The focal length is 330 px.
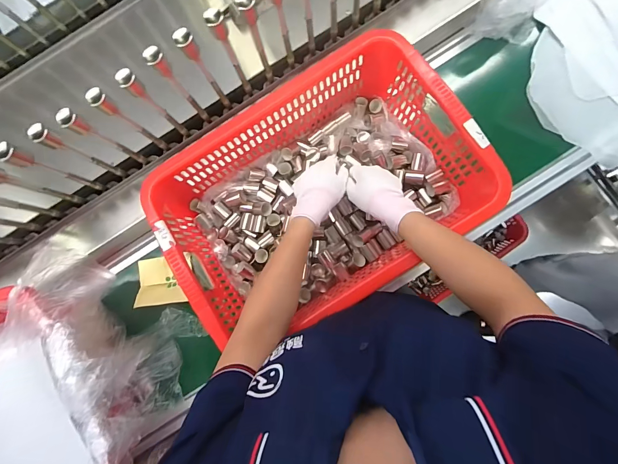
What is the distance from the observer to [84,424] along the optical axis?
0.499m

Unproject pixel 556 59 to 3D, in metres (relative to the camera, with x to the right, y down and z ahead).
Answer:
(0.510, -0.354, 0.672)

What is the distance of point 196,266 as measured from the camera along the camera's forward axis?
55.9 cm

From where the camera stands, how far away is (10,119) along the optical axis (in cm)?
80.5

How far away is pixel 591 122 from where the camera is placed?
656 millimetres

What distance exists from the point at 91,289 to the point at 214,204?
27.0cm

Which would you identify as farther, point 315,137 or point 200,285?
point 315,137

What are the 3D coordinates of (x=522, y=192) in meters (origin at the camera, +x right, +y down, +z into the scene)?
(0.458, -0.085, 0.701)

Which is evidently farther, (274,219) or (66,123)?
(274,219)

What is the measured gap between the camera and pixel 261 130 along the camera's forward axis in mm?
585

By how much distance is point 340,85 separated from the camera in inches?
23.59

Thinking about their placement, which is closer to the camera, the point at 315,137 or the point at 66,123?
the point at 66,123

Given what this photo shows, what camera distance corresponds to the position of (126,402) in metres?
0.562

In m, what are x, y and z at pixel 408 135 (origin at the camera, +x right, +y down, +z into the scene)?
(0.194, -0.188, 0.636)

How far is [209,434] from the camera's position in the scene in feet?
0.890

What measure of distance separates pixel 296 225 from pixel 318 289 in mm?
151

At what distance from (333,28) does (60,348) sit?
29.44 inches

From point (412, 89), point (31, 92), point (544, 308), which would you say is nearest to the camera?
point (544, 308)

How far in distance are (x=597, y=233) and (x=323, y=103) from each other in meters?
1.524

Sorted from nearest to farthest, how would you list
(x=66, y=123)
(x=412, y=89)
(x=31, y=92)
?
(x=66, y=123) → (x=412, y=89) → (x=31, y=92)

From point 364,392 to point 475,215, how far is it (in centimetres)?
36.0

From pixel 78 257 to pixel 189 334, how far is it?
256 millimetres

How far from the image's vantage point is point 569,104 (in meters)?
0.651
